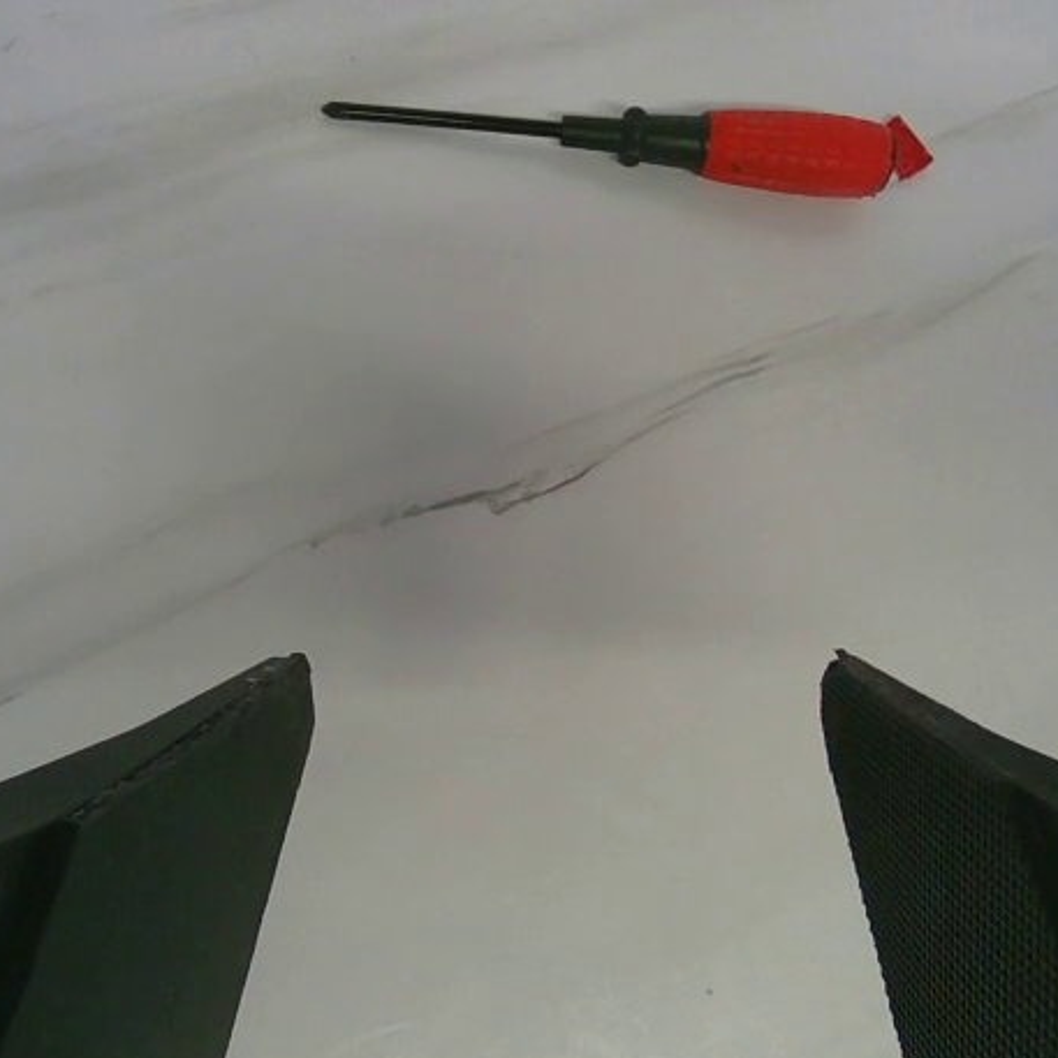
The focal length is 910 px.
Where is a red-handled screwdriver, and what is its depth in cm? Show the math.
Position in the image: (783, 151)
Endpoints: (324, 114), (929, 163)
Span in pixels = √((929 − 324)² + (163 − 114)²) = 607 px
True span ≈ 18.6 cm
Depth = focal length × true span / span in pixels = 910 × 18.6 / 607 = 27.9 cm
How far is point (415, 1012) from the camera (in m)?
0.224
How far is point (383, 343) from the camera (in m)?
0.250
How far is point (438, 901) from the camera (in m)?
0.229
